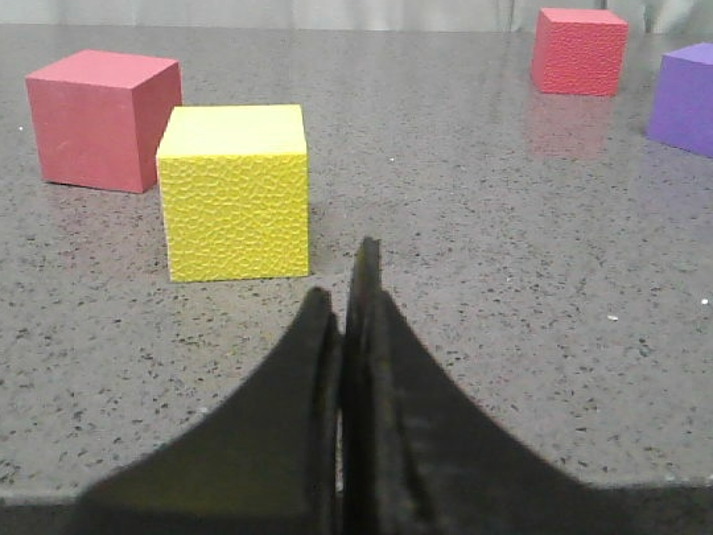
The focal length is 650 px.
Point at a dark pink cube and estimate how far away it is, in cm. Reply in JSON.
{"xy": [101, 119], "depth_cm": 34.3}
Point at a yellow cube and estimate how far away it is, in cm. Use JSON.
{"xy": [233, 193], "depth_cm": 26.6}
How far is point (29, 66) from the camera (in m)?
0.590
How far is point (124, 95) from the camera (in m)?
0.335
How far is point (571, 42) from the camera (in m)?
0.529
